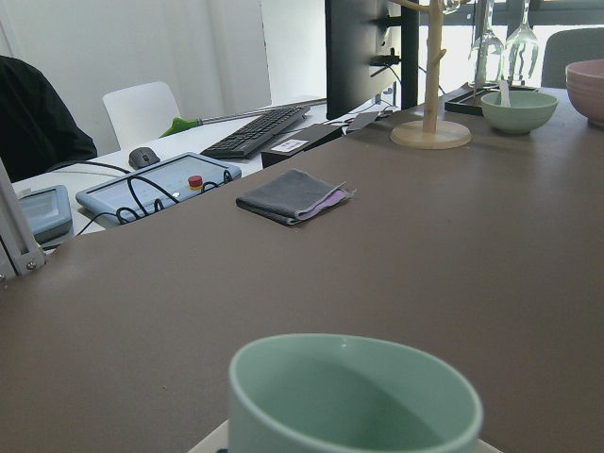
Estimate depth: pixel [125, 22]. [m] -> 2.33
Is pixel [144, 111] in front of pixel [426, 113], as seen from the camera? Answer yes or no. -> No.
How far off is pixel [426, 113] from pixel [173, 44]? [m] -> 2.12
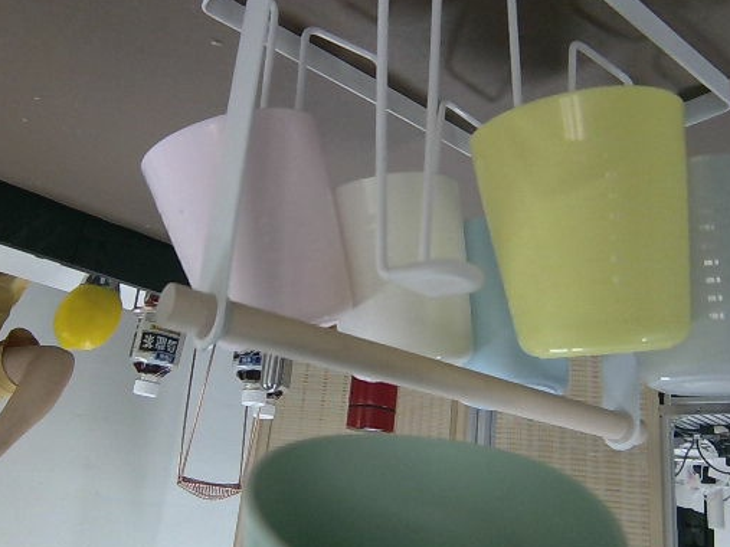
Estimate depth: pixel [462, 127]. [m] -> 0.39
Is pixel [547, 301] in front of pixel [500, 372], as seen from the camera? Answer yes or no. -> Yes.
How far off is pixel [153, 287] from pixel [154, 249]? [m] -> 0.03
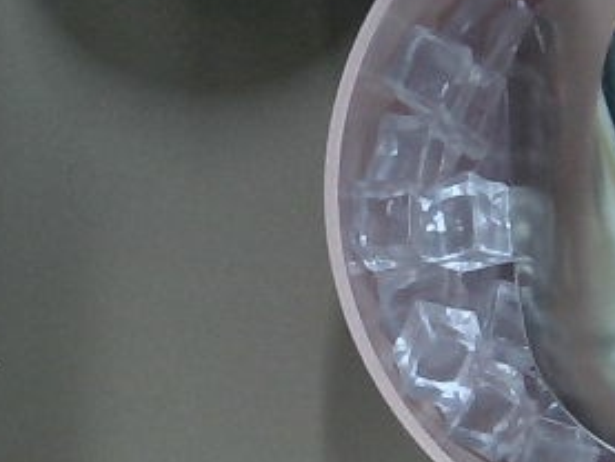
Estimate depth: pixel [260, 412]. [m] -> 0.36
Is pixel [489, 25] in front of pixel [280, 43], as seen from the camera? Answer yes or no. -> Yes.
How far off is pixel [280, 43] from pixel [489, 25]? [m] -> 0.09
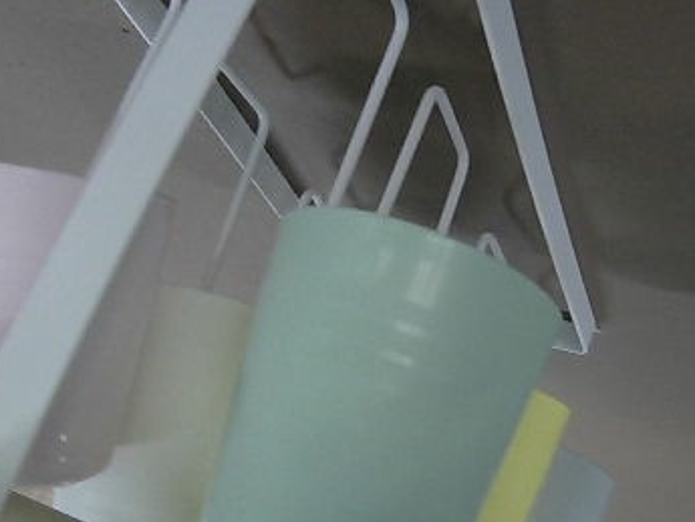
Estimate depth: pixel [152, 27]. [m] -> 0.33
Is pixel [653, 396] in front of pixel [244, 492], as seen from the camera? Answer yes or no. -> No.
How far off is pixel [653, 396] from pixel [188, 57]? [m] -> 0.31
